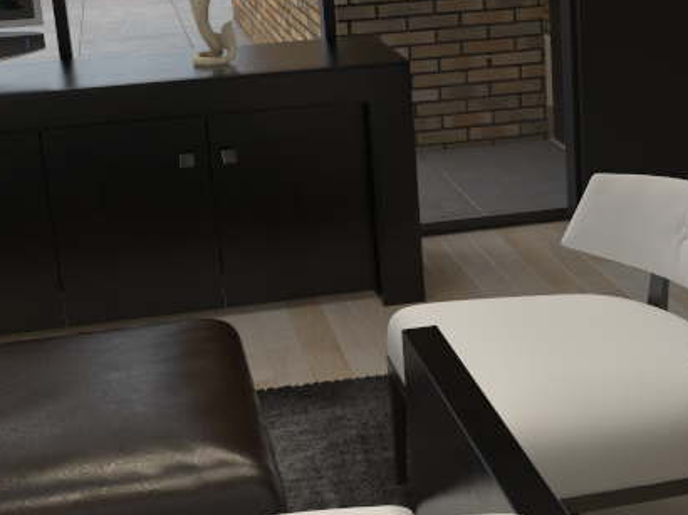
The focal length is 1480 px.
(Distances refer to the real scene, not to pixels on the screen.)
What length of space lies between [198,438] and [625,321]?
2.98 ft

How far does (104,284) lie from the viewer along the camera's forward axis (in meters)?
4.45

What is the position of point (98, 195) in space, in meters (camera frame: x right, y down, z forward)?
(-0.70, -0.18, 4.38)

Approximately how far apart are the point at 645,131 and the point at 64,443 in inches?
128

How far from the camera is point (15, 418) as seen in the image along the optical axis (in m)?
2.54

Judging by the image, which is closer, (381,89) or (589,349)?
(589,349)

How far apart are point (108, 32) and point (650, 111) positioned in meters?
1.88

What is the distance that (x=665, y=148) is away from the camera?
525cm

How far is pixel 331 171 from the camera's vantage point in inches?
176

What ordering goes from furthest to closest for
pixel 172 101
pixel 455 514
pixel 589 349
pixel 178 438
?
pixel 172 101
pixel 589 349
pixel 178 438
pixel 455 514

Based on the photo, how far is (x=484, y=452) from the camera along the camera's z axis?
1583mm

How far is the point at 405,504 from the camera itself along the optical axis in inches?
124

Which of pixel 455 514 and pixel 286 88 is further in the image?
pixel 286 88

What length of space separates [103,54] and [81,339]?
7.27 feet

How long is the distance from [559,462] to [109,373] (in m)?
0.83

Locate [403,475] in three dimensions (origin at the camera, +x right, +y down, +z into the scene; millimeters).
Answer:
(131, 477, 3239)

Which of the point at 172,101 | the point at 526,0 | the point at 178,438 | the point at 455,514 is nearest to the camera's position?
the point at 455,514

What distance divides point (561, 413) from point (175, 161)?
216 centimetres

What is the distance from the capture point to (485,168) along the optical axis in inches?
208

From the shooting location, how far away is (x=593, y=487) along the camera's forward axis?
245cm

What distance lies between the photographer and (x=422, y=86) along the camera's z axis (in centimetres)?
516

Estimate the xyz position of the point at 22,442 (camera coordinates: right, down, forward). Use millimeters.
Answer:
(-510, 296, 2451)

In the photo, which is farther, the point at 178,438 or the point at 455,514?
the point at 178,438
